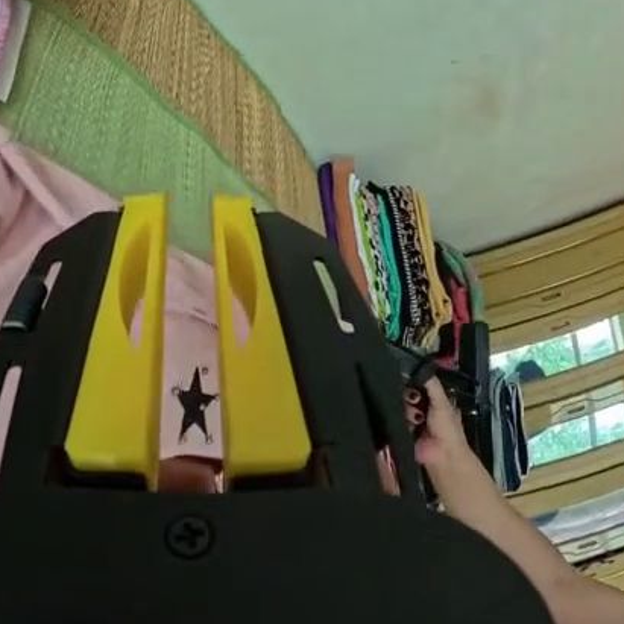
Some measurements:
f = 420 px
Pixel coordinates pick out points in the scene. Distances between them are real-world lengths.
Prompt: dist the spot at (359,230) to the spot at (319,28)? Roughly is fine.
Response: Taking depth into account, the spot at (359,230) and the spot at (319,28) are 539mm apart.

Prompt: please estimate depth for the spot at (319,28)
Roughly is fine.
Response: From the lens, the spot at (319,28) is about 737mm away.

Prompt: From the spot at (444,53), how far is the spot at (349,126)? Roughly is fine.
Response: The real-world distance between the spot at (444,53) and the spot at (349,126) is approximately 320mm.

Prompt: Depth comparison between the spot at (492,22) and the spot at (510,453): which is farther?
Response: Given the spot at (492,22) and the spot at (510,453), the farther one from the lens is the spot at (510,453).

